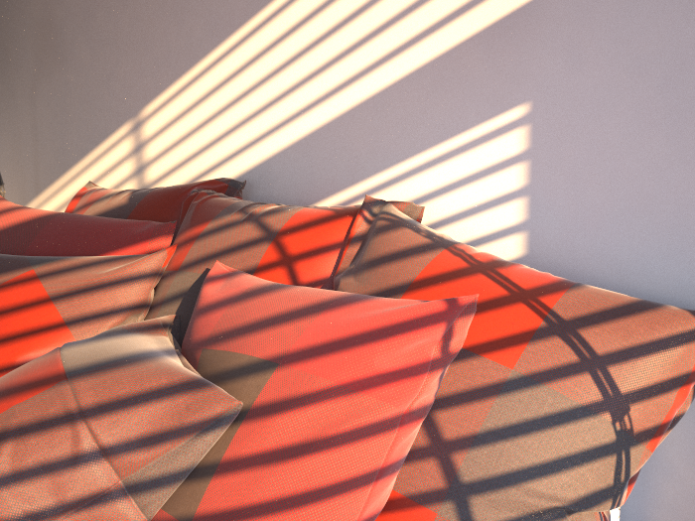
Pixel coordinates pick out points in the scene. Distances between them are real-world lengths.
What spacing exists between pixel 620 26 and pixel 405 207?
55cm

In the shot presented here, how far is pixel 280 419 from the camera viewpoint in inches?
51.1

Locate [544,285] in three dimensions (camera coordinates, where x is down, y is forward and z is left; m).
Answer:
(0.04, 1.50, -0.34)

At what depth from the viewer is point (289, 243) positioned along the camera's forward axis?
1877 millimetres

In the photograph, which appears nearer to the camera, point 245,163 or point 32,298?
point 32,298

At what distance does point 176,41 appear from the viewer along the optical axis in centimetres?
265

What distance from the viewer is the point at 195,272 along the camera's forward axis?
1988 millimetres

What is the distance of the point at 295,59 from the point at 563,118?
2.71ft

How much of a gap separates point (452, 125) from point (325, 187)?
0.46 m

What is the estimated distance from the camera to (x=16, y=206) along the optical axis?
2.46 metres

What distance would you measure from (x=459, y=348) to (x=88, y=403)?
1.91 feet

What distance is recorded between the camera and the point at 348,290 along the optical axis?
65.4 inches

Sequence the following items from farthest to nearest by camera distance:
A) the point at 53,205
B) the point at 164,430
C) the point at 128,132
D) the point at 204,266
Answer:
the point at 53,205 > the point at 128,132 > the point at 204,266 > the point at 164,430

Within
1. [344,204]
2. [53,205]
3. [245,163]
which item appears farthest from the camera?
[53,205]

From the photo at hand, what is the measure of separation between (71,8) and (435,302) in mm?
2326

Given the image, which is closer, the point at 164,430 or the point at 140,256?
the point at 164,430

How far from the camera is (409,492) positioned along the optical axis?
136cm

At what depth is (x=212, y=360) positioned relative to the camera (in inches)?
60.5

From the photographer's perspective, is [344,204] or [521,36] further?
[344,204]

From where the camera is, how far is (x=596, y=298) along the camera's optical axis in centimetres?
145

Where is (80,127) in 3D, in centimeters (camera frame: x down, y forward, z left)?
(-48, 321, 96)

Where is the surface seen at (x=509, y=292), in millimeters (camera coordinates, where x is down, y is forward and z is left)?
(54, 1496, -277)

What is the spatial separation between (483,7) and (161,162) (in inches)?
53.8
